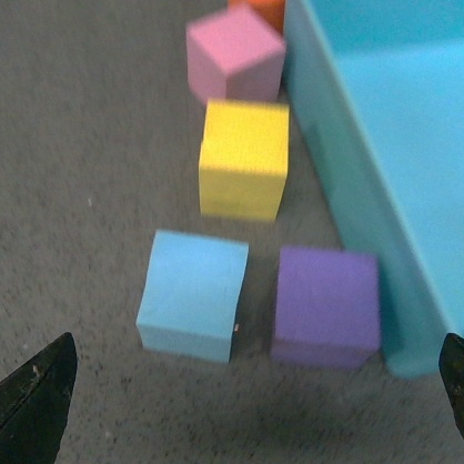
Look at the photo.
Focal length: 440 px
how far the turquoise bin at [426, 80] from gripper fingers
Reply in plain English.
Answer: Estimated at 40.3 centimetres.
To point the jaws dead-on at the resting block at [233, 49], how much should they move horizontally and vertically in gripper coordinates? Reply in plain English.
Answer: Go 0.6 centimetres right and 3.1 centimetres up.
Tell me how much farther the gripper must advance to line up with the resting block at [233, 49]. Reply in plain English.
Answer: 29.1 centimetres forward.
